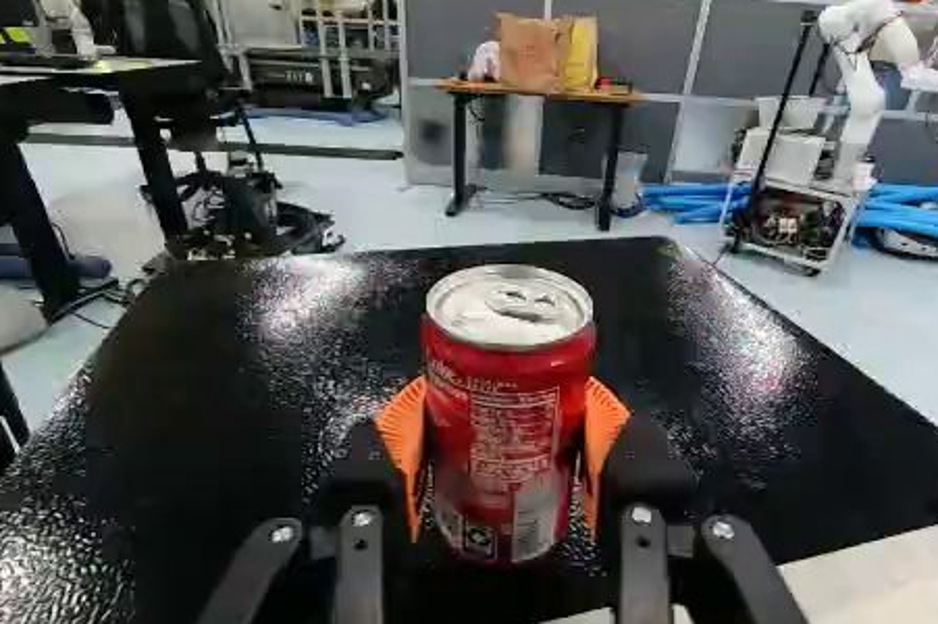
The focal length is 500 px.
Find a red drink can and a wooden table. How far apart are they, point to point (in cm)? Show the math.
Red drink can: pixel (510, 398), depth ≈ 14.5 cm
Wooden table: pixel (589, 94), depth ≈ 237.2 cm
Difference in the image plane ≈ 114.9 cm
Depth difference = 237.2 - 14.5 = 222.7 cm
Straight-line distance = sqrt(difference in the image plane^2 + depth difference^2) = sqrt(114.9^2 + 222.7^2) = 250.6 cm
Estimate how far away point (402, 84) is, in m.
3.14
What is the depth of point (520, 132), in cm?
315.7
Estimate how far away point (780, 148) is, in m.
2.39
